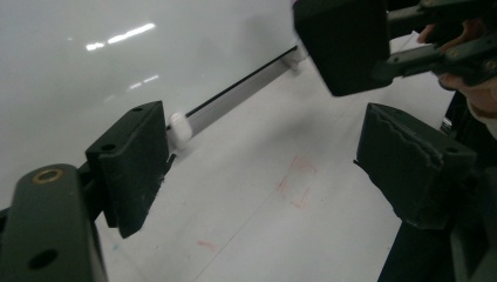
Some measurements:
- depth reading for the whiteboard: 5.2 inches
